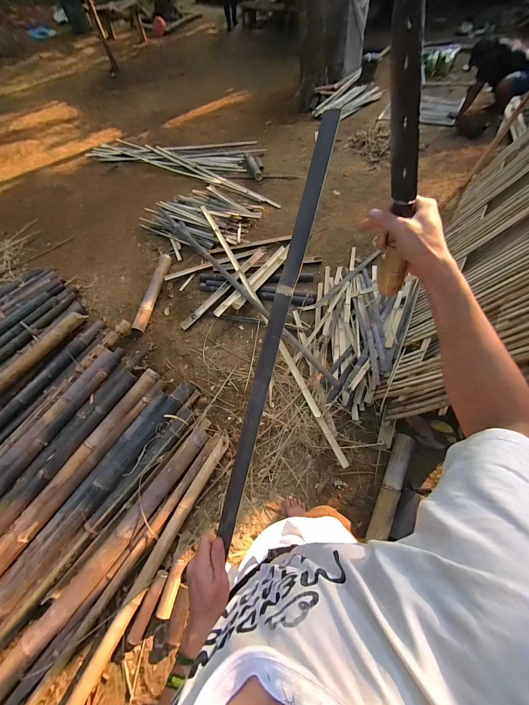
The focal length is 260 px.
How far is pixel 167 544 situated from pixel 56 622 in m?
0.527

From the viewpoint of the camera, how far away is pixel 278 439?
147.3 cm

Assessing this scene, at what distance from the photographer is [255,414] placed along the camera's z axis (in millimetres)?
430

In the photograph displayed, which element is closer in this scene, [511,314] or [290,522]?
[290,522]

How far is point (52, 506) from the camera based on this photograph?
1.375m

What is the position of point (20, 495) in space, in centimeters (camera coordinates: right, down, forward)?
(-128.5, 75.2, 138.7)

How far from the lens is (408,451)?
1380mm

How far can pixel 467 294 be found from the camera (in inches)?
13.10

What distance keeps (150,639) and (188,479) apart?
0.636 metres

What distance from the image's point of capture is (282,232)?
2.464 meters

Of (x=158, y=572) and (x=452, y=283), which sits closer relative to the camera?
(x=452, y=283)

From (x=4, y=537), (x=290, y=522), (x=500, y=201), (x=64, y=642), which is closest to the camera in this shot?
(x=290, y=522)

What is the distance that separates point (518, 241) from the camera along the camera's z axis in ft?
4.388

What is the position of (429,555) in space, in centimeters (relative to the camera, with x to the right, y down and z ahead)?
(12.4, 15.2, 19.7)

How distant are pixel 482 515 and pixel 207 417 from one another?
1.481 meters

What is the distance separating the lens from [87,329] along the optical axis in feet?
6.416

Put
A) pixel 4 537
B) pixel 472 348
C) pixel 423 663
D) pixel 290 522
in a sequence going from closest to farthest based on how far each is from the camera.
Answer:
pixel 423 663
pixel 472 348
pixel 290 522
pixel 4 537

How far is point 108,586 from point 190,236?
2487 mm

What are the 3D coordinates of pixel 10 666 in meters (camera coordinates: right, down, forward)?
(-1.049, 1.294, 1.085)

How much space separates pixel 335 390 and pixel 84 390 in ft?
5.133

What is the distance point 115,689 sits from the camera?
1.084m

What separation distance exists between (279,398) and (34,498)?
4.628ft

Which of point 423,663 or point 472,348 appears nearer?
point 423,663
